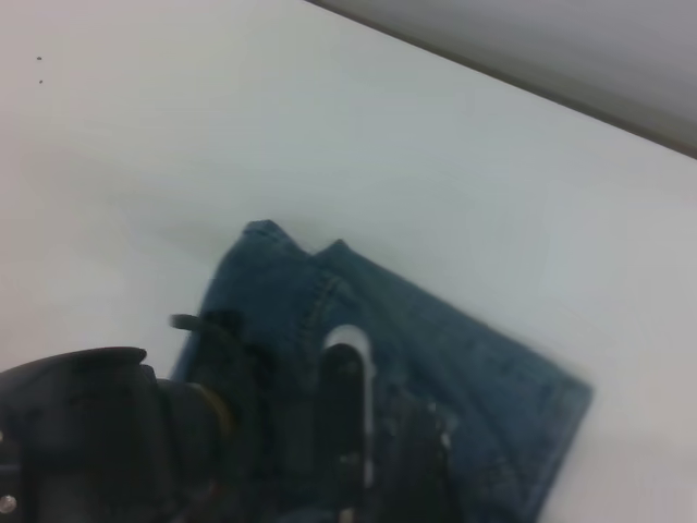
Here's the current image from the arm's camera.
i need the depth for the pants at (480,359)
(A) 46.2 cm
(B) 73.6 cm
A
What's the distance to the spot at (548,114) from the camera position?
(A) 14.9 cm
(B) 27.7 cm
(C) 51.7 cm
C
How far do you reckon the pants at (480,359) is from the spot at (433,292)?
(A) 10.3 cm
(B) 17.8 cm
(C) 5.9 cm
C
More than 140 cm between the camera and the spot at (203,120)?
(A) Yes
(B) No
B
Depth to the spot at (411,208), please.
(A) 51.1 cm
(B) 18.2 cm
(C) 36.2 cm
(D) 25.6 cm
A
